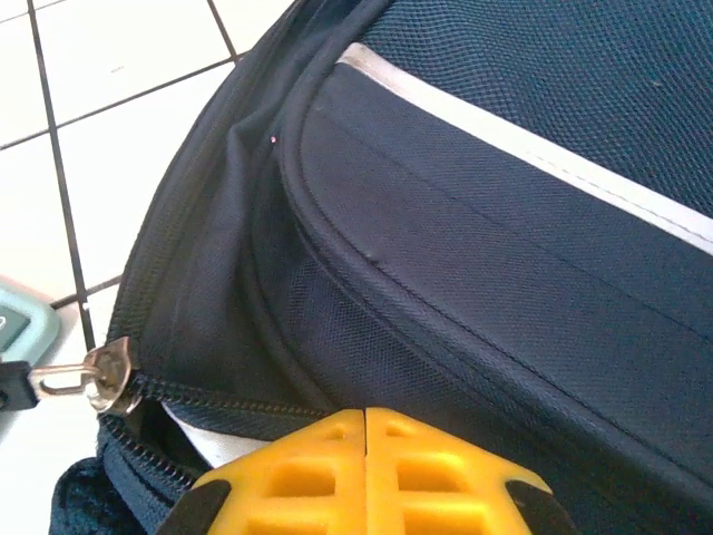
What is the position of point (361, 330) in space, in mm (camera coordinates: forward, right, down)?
(110, 1, 15)

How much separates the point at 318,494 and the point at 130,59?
253mm

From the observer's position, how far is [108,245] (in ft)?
0.63

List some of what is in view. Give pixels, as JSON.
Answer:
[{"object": "backpack", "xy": [501, 167]}]

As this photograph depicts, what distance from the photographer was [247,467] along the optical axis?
0.220 feet

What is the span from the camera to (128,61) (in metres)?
0.24

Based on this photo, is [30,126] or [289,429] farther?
[30,126]

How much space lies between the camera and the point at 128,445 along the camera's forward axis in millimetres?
84

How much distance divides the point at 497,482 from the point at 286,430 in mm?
46

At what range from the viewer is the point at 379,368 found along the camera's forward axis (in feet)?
0.35

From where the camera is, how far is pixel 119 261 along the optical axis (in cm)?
18.9

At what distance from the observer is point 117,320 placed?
8.7 centimetres

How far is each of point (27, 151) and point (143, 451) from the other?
20.6cm

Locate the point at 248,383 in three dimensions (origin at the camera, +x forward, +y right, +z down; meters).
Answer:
(0.107, -0.026, 0.027)

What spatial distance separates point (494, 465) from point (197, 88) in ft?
0.74

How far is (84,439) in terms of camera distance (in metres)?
0.16

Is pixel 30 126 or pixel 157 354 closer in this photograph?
pixel 157 354

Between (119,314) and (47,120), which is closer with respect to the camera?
(119,314)
